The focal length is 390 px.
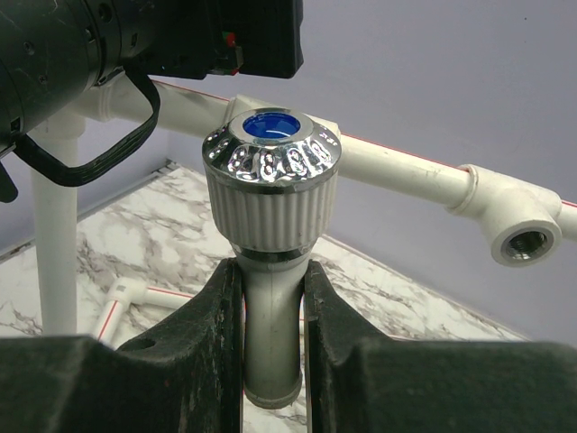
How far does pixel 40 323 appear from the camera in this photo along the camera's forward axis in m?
0.496

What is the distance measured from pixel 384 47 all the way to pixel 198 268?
47.9cm

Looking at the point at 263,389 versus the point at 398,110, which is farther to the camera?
the point at 398,110

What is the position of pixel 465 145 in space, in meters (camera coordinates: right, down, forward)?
(0.301, -0.120, 0.661)

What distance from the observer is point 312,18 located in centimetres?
67.0

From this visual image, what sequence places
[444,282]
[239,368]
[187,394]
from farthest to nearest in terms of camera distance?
[444,282] → [239,368] → [187,394]

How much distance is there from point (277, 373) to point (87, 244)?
23.50 inches

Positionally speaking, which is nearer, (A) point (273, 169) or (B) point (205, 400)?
(B) point (205, 400)

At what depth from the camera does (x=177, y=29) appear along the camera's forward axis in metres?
0.181

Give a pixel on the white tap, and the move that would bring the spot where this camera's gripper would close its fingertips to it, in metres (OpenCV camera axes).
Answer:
(270,198), offset (0.000, -0.024, -0.052)

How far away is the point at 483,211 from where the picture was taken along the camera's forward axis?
24.2 centimetres

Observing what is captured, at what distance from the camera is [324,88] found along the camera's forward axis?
717mm

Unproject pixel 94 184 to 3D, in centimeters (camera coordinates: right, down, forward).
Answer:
(-37.1, -6.1, 74.4)

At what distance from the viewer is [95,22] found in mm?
128

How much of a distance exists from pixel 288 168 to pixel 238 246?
0.029m

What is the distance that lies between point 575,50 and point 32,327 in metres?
0.820

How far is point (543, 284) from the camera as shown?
71.7 cm

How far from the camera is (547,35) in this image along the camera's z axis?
549 millimetres
